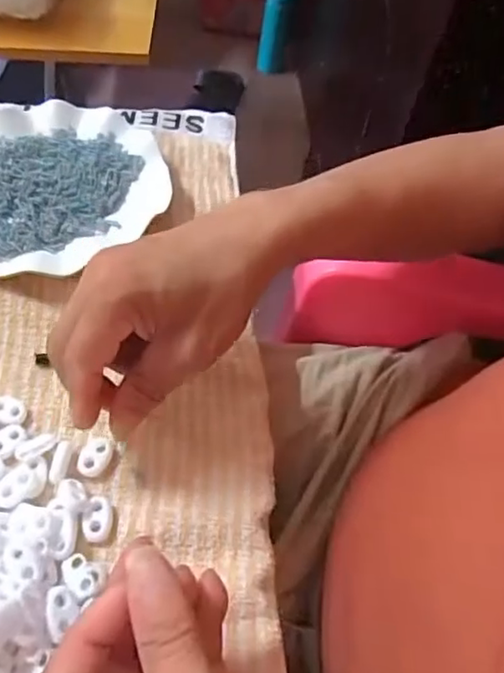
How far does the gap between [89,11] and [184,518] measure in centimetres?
56.0

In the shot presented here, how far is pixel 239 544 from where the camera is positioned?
13.17 inches

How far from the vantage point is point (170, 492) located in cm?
34.2

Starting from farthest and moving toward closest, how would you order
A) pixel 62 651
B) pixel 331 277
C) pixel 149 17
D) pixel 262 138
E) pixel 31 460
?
pixel 262 138 > pixel 149 17 > pixel 331 277 > pixel 31 460 > pixel 62 651

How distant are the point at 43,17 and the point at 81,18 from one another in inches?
2.05

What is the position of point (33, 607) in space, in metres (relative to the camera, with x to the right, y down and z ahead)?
(-0.099, 0.116, 0.285)

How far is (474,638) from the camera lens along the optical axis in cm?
26.5

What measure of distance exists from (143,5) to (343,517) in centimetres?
62.9

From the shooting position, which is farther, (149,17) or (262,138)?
(262,138)

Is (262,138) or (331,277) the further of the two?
(262,138)

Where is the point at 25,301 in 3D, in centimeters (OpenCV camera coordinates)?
(-15.1, -2.4, 38.9)

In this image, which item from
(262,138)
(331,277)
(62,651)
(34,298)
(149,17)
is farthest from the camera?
(262,138)

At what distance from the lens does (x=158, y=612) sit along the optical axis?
24.0cm

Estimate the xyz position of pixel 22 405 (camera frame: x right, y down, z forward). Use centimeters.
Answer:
(-13.4, 3.8, 35.0)

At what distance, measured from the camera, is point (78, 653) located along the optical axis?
0.800 ft

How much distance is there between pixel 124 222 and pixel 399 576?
0.268 meters

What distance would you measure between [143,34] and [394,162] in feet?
1.402

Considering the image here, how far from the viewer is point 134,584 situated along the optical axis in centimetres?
24.5

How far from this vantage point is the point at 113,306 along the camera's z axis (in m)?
0.278

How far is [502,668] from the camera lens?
0.841ft

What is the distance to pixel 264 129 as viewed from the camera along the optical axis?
1598 mm

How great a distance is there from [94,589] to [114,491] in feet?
0.162

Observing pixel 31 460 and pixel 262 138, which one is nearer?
pixel 31 460
